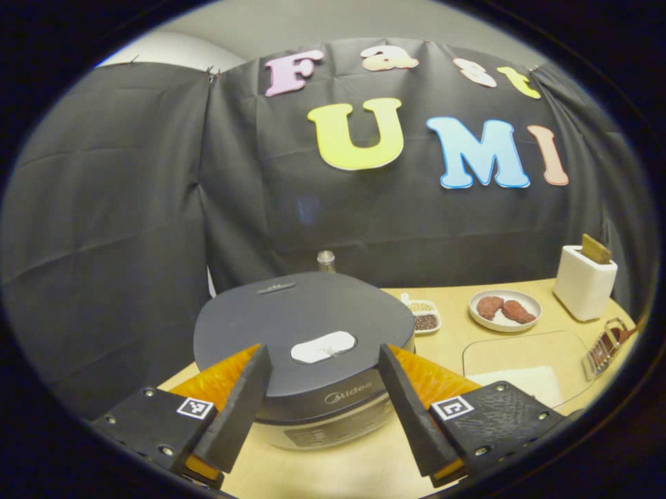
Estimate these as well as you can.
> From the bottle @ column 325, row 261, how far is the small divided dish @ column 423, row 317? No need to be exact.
~29 centimetres.
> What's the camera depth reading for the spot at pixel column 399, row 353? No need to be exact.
~13 centimetres.
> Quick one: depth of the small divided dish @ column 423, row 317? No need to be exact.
~49 centimetres.
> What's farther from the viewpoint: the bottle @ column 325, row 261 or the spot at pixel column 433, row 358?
The bottle @ column 325, row 261.
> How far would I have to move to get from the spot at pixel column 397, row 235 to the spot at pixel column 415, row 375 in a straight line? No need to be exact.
~67 centimetres.
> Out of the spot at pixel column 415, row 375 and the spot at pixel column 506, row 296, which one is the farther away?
The spot at pixel column 506, row 296.
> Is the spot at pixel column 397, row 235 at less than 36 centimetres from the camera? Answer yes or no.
No.
